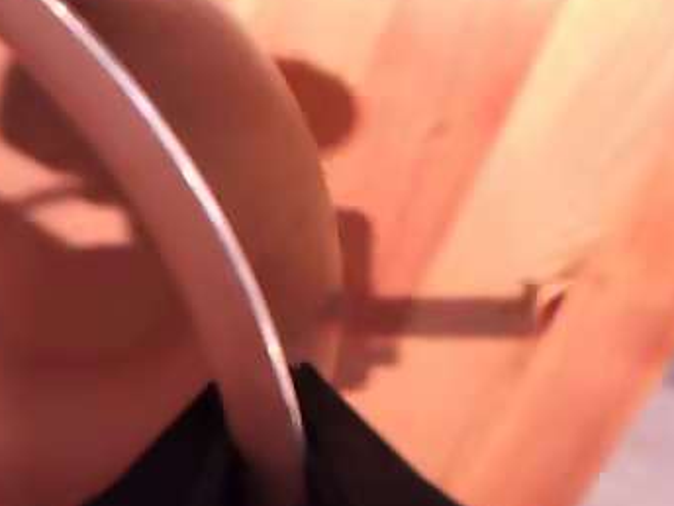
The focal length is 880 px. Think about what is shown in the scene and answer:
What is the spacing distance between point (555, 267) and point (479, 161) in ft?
0.153

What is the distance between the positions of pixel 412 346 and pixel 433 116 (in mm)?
86

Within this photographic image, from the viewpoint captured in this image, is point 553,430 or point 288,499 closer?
point 288,499

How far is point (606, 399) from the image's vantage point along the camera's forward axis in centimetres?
33.4

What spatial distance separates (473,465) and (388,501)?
265 millimetres

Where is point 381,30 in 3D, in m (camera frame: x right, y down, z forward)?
(0.014, -0.069, 0.274)

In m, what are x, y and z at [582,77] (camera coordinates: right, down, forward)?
(0.075, -0.054, 0.281)

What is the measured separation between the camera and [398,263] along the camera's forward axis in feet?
1.018

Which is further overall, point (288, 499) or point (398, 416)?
point (398, 416)

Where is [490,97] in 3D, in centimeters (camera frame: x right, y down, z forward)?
(4.8, -4.9, 28.4)

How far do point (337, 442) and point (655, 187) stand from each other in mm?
220

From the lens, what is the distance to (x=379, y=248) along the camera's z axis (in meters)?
0.307

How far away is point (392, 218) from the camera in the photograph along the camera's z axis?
30.3 centimetres

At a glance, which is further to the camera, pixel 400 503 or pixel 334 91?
pixel 334 91

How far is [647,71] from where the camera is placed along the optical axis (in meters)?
0.280

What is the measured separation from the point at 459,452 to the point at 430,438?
1.2 cm

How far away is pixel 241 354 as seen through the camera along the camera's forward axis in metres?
0.102

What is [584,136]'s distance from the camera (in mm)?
289

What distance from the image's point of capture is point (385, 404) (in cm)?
33.7

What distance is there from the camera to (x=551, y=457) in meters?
0.346

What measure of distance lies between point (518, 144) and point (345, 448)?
0.202 m
